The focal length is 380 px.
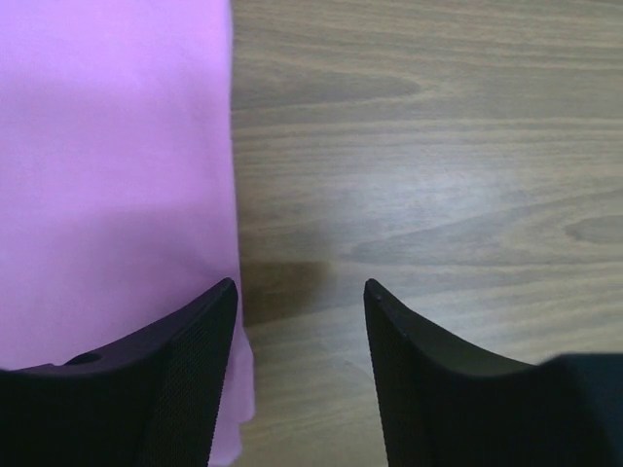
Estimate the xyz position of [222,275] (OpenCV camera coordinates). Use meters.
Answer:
(-0.038, 0.015, 0.156)

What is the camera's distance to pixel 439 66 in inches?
6.50

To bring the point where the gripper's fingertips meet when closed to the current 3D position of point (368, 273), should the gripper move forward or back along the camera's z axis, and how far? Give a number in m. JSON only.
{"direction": "forward", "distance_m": 0.023}

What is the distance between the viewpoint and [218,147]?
0.483 feet

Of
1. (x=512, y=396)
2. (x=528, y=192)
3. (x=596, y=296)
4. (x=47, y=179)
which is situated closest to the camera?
(x=512, y=396)

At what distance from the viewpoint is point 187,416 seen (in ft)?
0.30

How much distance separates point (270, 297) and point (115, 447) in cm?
10.0

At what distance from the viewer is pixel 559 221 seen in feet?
0.64

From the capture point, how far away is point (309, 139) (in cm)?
15.6

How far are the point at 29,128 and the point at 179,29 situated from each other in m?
0.06

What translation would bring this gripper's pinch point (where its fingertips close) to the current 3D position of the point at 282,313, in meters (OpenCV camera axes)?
(-0.007, 0.014, 0.016)

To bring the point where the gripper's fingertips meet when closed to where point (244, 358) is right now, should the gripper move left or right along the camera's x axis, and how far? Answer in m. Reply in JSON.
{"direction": "left", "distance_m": 0.023}

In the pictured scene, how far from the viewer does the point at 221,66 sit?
14.2cm

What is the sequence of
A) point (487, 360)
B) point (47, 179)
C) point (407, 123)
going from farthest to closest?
point (407, 123) > point (47, 179) > point (487, 360)

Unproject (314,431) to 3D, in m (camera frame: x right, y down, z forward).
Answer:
(0.000, 0.091, 0.178)

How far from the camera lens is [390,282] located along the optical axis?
17.5cm

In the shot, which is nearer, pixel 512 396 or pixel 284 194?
pixel 512 396

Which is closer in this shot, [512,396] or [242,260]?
[512,396]

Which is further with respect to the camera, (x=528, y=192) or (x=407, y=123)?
(x=528, y=192)

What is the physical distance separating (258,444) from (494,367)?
0.14 meters

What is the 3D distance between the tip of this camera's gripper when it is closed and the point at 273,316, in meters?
0.02

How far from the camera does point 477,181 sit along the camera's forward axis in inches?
7.02

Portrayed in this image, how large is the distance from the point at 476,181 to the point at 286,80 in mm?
98

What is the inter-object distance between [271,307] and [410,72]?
0.12 m

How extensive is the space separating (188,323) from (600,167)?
21.3 cm

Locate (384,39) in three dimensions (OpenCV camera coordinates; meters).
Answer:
(0.030, -0.083, 0.158)

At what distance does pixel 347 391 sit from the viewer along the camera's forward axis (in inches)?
7.03
